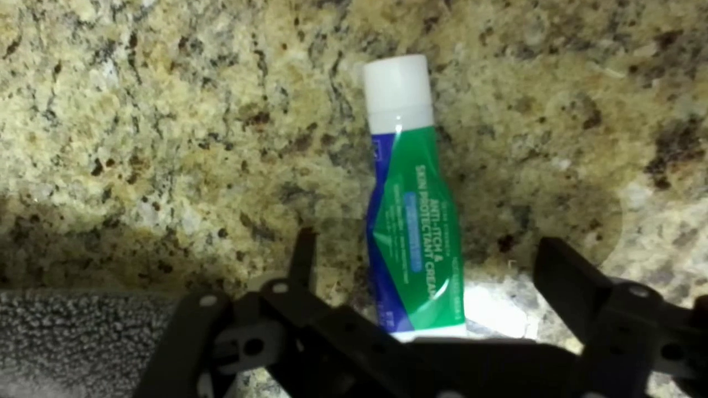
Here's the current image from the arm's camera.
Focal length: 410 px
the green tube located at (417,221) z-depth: 14.7 centimeters
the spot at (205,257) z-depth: 17.8 centimeters
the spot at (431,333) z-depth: 15.7 centimeters
